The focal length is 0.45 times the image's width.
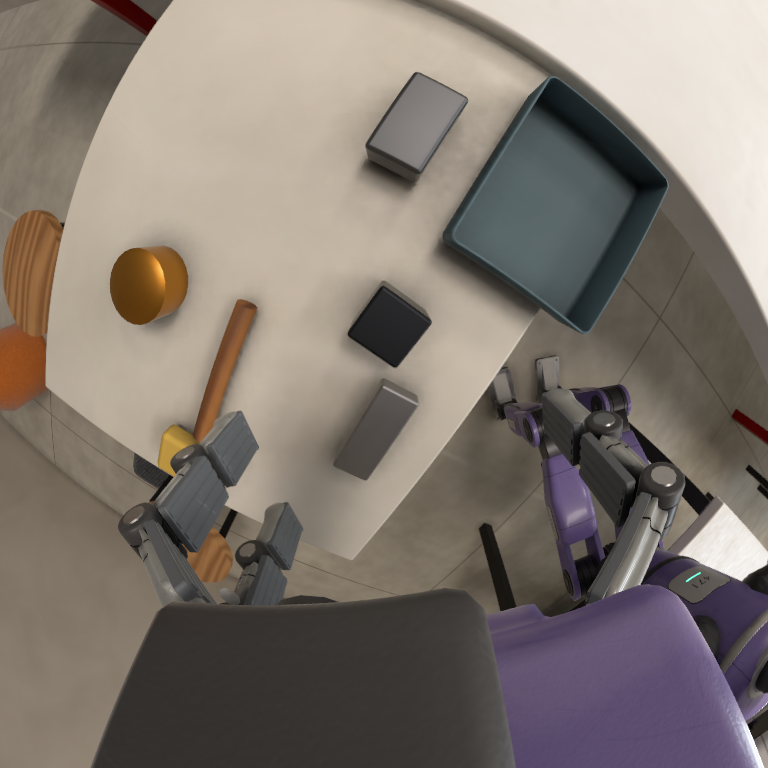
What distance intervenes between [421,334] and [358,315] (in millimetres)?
64

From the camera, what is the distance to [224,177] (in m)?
0.313

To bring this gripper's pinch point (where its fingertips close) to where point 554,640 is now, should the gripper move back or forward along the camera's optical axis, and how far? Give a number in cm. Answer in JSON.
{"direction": "back", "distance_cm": 12.2}

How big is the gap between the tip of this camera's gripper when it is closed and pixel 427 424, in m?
0.281

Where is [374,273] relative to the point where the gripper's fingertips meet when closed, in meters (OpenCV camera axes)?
(-0.019, -0.147, 0.207)

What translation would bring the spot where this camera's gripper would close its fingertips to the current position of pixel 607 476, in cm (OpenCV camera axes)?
(6.1, 0.0, -6.2)

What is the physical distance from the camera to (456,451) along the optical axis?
138.6 cm

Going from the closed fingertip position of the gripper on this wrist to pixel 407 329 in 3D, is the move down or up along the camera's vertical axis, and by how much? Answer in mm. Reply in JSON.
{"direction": "up", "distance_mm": 79}

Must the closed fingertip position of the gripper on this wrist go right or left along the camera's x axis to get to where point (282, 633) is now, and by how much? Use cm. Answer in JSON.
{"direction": "left", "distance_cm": 1.7}

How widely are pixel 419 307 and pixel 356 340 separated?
0.247ft

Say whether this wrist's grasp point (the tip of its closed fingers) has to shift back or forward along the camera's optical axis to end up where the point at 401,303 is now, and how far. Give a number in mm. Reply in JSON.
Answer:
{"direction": "forward", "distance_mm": 160}

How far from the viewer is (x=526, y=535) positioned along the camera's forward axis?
1.597m

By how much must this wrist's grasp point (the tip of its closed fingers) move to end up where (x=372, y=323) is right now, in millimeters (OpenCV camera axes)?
(-20, -85, 168)

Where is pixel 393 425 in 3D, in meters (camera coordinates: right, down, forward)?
(0.011, 0.048, 0.400)

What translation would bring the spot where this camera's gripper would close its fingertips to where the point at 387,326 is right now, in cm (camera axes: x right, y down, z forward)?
(-0.6, -8.2, 16.9)

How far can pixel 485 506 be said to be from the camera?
4.944 ft

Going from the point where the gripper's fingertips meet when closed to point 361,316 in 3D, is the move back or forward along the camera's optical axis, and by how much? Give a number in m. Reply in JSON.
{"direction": "forward", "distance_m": 0.166}

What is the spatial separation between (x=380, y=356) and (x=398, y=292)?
0.222 ft

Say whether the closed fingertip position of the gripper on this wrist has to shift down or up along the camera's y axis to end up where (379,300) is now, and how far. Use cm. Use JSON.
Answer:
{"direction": "up", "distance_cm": 10.5}

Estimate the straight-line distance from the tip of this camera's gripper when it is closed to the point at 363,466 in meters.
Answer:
0.284
